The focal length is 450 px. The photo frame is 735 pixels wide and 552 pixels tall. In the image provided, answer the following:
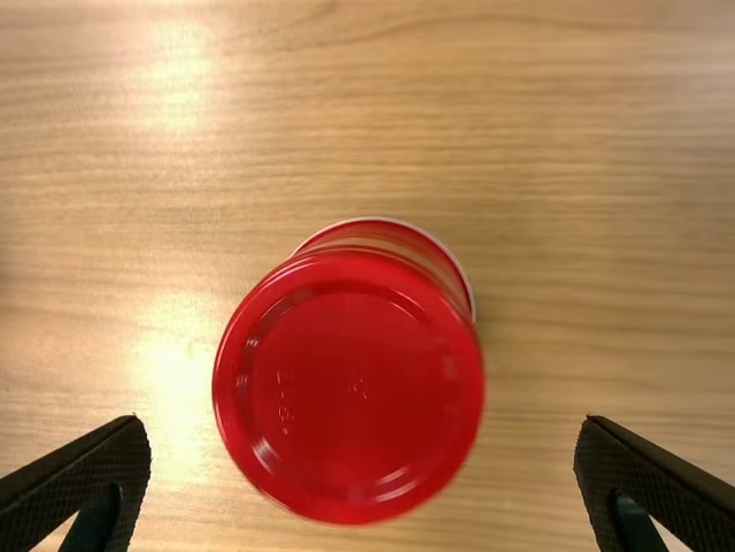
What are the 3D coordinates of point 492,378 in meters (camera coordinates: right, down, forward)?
(0.062, 0.048, 0.210)

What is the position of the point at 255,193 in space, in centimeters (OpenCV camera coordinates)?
(-5.0, -4.0, 21.4)

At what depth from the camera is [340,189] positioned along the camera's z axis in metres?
0.21

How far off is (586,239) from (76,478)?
0.21m

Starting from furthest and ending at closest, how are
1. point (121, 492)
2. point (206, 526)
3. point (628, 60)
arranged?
point (206, 526) → point (628, 60) → point (121, 492)

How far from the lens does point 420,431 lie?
0.10m

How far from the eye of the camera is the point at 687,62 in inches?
7.78

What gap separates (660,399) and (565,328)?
0.182ft

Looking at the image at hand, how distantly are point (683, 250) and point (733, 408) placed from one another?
77 mm

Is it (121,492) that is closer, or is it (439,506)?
(121,492)

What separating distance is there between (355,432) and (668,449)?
7.31 inches

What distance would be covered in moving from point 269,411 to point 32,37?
0.24m

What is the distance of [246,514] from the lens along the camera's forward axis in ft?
0.73

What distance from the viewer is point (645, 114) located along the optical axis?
20.0cm

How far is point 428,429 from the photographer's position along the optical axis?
0.10 m

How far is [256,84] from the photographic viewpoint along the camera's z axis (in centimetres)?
21.1

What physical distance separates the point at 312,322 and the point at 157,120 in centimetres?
17.0

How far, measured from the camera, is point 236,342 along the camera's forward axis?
0.10 metres

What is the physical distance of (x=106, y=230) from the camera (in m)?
0.22

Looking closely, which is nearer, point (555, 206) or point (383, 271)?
point (383, 271)

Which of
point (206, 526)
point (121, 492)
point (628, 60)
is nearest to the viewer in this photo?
point (121, 492)

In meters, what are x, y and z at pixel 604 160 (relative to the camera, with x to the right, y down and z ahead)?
(0.112, -0.054, 0.202)
